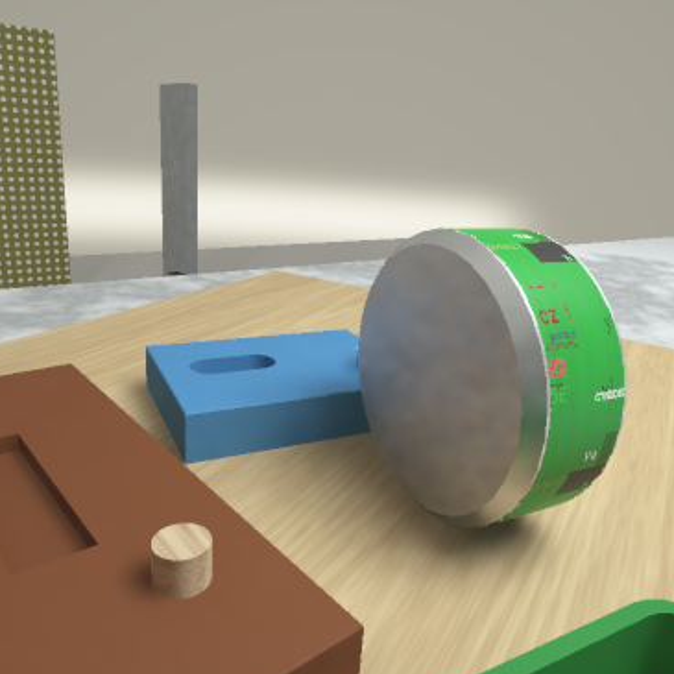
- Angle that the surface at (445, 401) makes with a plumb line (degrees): 0 degrees
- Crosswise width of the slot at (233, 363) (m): 0.016 m
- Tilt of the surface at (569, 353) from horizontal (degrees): 64 degrees
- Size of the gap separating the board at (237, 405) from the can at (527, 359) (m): 0.011 m
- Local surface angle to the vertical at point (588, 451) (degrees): 7 degrees
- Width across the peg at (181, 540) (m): 0.013 m
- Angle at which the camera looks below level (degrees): 18 degrees
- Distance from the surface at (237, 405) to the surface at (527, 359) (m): 0.103 m
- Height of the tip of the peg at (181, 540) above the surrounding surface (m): 0.010 m
